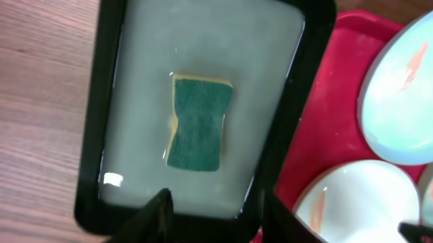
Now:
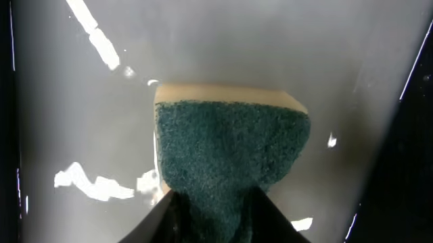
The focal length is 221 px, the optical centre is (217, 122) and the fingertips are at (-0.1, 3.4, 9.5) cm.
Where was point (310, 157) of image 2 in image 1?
[239, 109]
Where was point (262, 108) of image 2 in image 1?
[215, 85]
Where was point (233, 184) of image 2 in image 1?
[201, 114]
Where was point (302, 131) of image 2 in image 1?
[229, 93]
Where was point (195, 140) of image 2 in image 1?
[189, 96]
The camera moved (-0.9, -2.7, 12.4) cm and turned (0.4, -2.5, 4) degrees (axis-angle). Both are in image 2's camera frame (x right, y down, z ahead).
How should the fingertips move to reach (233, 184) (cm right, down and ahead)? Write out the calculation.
Match in image 1: (201, 114)
Lens distortion: small
With the camera's turn undone = (201, 114) rotated by (-0.4, 2.5, -4) degrees = (210, 116)
Shift in y = 116 - 184 = -68 px
Pixels from centre = 116 - 122 = -6 px
Depth = (focal length * move down - pixels from centre * move ahead) / shift = (221 * (-2.7) - (-6) * 12.4) / (-68) = (-596.7 - (-74.4)) / (-68) = -522.3 / (-68) = 7.7 cm
Right of the camera = (x - centre x) * depth / focal length = (233 - 217) * 7.7 / 221 = 0.6 cm
Down from the camera = (y - centre y) * depth / focal length = (184 - 122) * 7.7 / 221 = 2.2 cm
Offset = (right, down, depth) - fingertips = (0.6, 2.2, 7.7) - (-0.1, 3.4, 9.5) = (0.7, -1.2, -1.8) cm
Is that point where the fingertips would close? no
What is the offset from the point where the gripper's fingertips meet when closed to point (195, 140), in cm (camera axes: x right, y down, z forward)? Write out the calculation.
Match in image 1: (189, 96)
Lens distortion: small
With the camera's turn undone = (189, 96) rotated by (-0.4, 2.5, -4) degrees = (197, 99)
Shift in y = 99 - 140 = -41 px
Pixels from centre = 99 - 122 = -23 px
Depth = (focal length * move down - pixels from centre * move ahead) / shift = (221 * (-2.7) - (-23) * 12.4) / (-41) = (-596.7 - (-285.2)) / (-41) = -311.5 / (-41) = 7.6 cm
Right of the camera = (x - centre x) * depth / focal length = (195 - 217) * 7.6 / 221 = -0.8 cm
Down from the camera = (y - centre y) * depth / focal length = (140 - 122) * 7.6 / 221 = 0.6 cm
Offset = (right, down, depth) - fingertips = (-0.8, 0.6, 7.6) - (-0.1, 3.4, 9.5) = (-0.7, -2.8, -1.9) cm
Is that point where the fingertips would close? no
